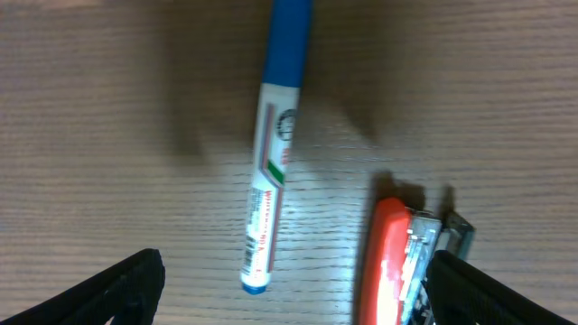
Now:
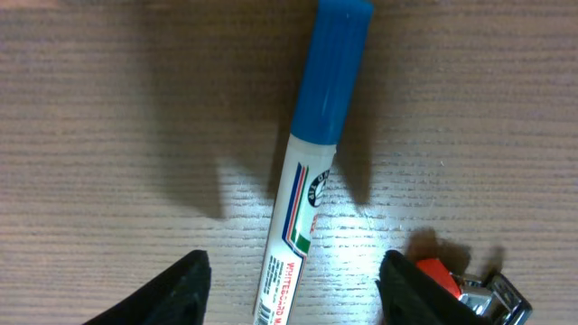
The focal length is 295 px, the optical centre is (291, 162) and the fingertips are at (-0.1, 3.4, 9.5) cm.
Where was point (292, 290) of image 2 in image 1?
[271, 217]
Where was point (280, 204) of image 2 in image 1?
[256, 140]
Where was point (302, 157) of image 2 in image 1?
[270, 98]
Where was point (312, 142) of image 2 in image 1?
[278, 84]
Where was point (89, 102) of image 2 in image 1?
[119, 72]
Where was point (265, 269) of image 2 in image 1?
[248, 202]
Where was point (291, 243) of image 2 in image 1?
[267, 172]
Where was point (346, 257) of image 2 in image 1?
[319, 200]
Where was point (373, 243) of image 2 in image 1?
[341, 185]
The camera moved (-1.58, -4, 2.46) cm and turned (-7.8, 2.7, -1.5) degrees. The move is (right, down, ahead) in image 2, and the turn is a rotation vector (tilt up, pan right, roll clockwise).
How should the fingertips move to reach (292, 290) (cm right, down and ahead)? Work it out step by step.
Same point in image 1: (271, 217)
Lens distortion: small
With the camera's turn undone = (271, 217) rotated by (7.8, -2.7, 1.5) degrees = (256, 176)
Disparity in y = 176 − 290 = -114 px
Pixels from centre = 176 − 162 = 14 px
Depth = (focal length × move down − pixels from centre × move ahead) / disparity = (295 × (-4) − 14 × 2.46) / (-114) = (-1180 − 34.44) / (-114) = -1214.44 / (-114) = 10.7 cm
Right of the camera = (x − centre x) × depth / focal length = (292 − 291) × 10.7 / 295 = 0.0 cm
Down from the camera = (y − centre y) × depth / focal length = (290 − 162) × 10.7 / 295 = 4.6 cm
Offset = (right, down, depth) − fingertips = (0.0, 4.6, 10.7) − (-0.1, 3.4, 9.5) = (0.1, 1.2, 1.2) cm
Would closing now pinch that exact spot? maybe
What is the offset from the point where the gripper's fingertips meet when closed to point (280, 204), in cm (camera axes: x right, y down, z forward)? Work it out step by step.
Same point in image 1: (256, 140)
Lens distortion: small
With the camera's turn undone = (256, 140) rotated by (7.8, -2.7, 1.5) degrees = (242, 98)
Disparity in y = 98 − 204 = -106 px
Pixels from centre = 98 − 162 = -64 px
Depth = (focal length × move down − pixels from centre × move ahead) / disparity = (295 × (-4) − (-64) × 2.46) / (-106) = (-1180 − (-157.44)) / (-106) = -1022.56 / (-106) = 9.6 cm
Right of the camera = (x − centre x) × depth / focal length = (280 − 291) × 9.6 / 295 = -0.4 cm
Down from the camera = (y − centre y) × depth / focal length = (204 − 162) × 9.6 / 295 = 1.4 cm
Offset = (right, down, depth) − fingertips = (-0.4, 1.4, 9.6) − (-0.1, 3.4, 9.5) = (-0.3, -2.0, 0.1) cm
Would closing now pinch that exact spot? maybe
